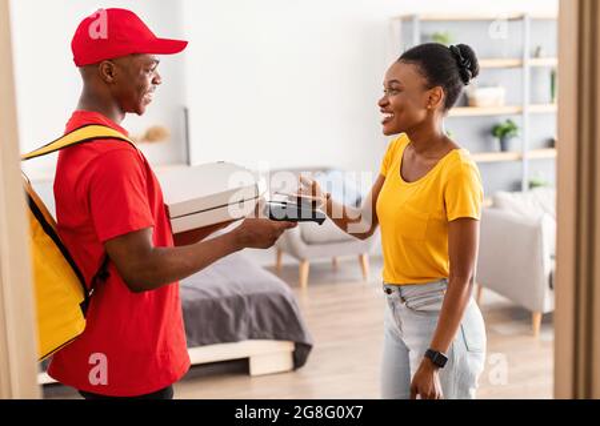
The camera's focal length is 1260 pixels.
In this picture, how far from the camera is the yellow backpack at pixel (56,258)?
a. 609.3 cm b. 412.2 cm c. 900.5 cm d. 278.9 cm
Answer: d. 278.9 cm
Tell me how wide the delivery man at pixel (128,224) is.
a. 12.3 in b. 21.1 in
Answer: b. 21.1 in
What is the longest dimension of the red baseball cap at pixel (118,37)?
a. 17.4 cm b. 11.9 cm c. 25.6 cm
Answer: c. 25.6 cm
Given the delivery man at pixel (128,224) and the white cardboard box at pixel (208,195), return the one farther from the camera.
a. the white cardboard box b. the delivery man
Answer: a. the white cardboard box
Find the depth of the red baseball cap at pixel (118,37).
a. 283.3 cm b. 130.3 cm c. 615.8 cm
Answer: a. 283.3 cm
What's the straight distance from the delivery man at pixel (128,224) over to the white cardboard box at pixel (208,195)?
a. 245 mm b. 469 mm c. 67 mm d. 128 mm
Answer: b. 469 mm
